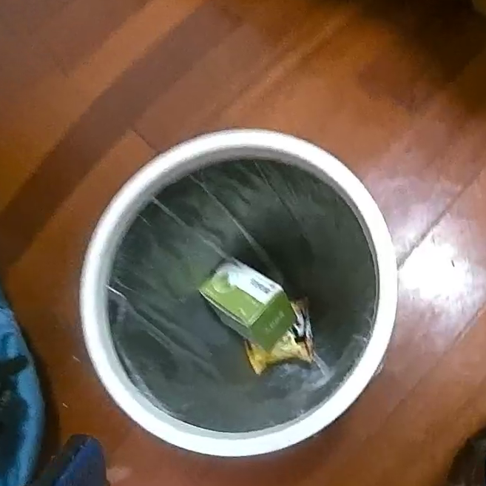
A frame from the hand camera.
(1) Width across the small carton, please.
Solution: about 0.069m
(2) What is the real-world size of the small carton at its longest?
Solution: about 0.109m
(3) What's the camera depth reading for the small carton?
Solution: about 0.499m
